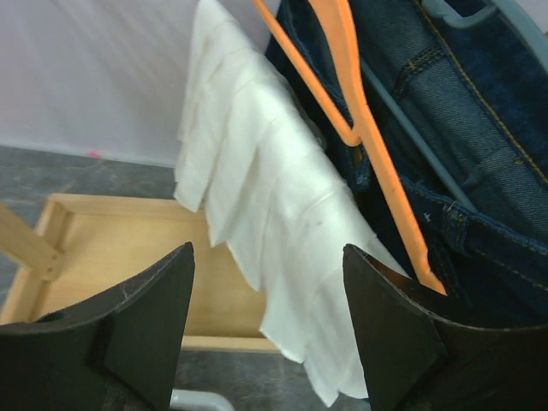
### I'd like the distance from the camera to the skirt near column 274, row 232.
282 mm or so.

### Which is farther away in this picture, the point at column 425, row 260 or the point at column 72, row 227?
It's the point at column 72, row 227.

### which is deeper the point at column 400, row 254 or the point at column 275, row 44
The point at column 275, row 44 is further.

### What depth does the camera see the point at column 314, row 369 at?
The camera is 330 mm from the point at column 314, row 369.

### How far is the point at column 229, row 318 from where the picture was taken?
540 mm from the camera.

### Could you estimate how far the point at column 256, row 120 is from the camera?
It's roughly 276 mm from the lens.

